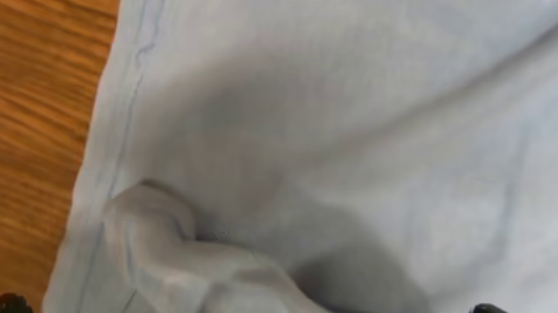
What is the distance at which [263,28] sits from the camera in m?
0.17

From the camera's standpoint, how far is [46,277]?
16.7 cm

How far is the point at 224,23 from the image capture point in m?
0.17

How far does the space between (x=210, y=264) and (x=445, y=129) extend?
9.8cm

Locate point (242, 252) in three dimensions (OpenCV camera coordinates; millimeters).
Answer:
(-14, 35, 165)

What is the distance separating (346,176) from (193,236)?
60 mm

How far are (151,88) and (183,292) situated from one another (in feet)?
0.25

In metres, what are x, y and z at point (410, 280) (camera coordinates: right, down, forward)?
(0.048, 0.045, 0.168)

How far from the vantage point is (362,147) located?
0.17 metres

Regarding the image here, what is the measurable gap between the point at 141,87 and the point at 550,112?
0.15 m

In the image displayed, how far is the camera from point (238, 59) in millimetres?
167

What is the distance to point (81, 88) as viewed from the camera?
0.17 meters

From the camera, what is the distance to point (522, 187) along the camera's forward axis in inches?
6.63

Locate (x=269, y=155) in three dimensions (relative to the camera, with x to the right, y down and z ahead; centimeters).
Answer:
(-0.4, 0.0, 16.7)

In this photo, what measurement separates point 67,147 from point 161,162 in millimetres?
36

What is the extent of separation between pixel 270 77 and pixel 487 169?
0.09 meters

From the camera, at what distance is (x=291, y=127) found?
16.7cm

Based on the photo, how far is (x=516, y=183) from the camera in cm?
16.8
